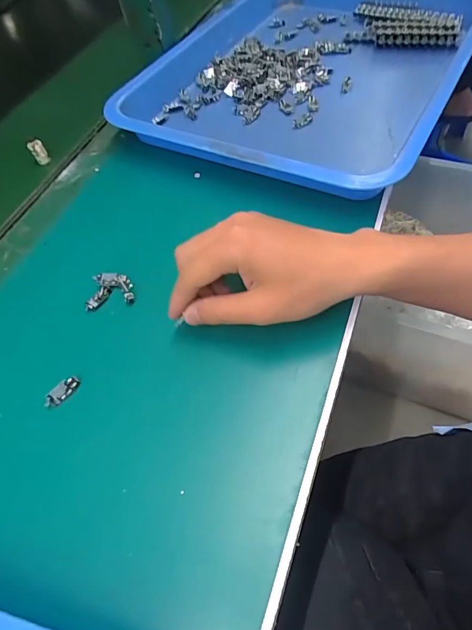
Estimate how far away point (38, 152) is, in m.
0.456
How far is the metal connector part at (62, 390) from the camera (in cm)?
30.5
